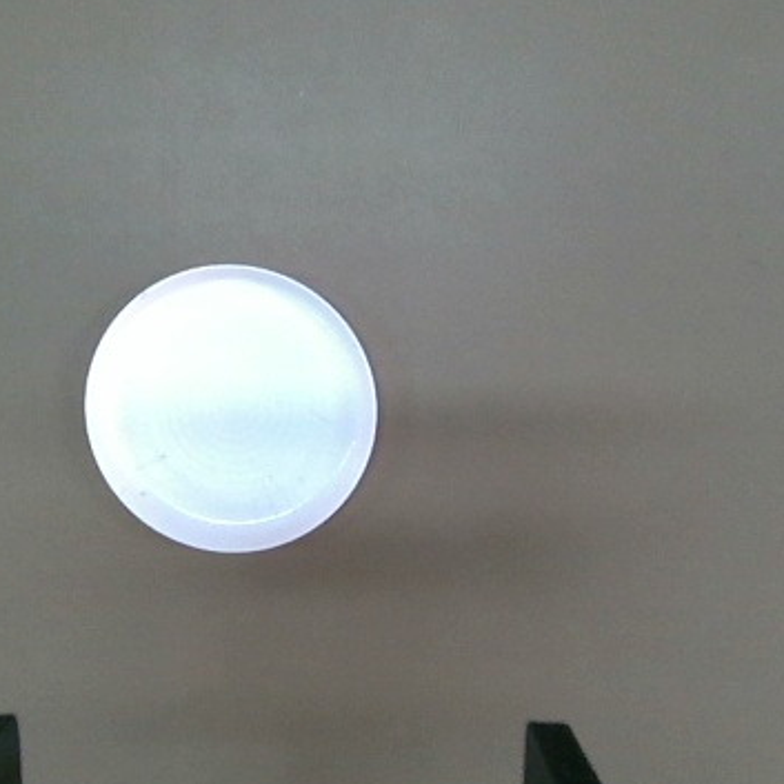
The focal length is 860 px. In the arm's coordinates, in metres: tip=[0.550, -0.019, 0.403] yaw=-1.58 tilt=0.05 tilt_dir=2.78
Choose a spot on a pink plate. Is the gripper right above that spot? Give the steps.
Pink plate: pixel (229, 407)
Going straight down, the gripper lands at: (323, 425)
Error right in the picture: about -0.059 m
Error up in the picture: about 0.011 m
Picture right, in the arm's axes = (cos(yaw), sin(yaw)) = (cos(-1.58), sin(-1.58)) = (-0.009, -1.000)
Picture up, in the arm's axes = (-sin(yaw), cos(yaw)) = (1.000, -0.009)
Move = error right * picture right + error up * picture up = -0.059 * (-0.009, -1.000) + 0.011 * (1.000, -0.009) = (0.012, 0.059) m
Target = tip + move = (0.550, -0.019) + (0.012, 0.059) = (0.562, 0.040) m
Distance to move = sqrt(0.012^2 + 0.059^2) = 0.060 m
Lined up (within 0.02 m)? 0.060 >= 0.02, so no
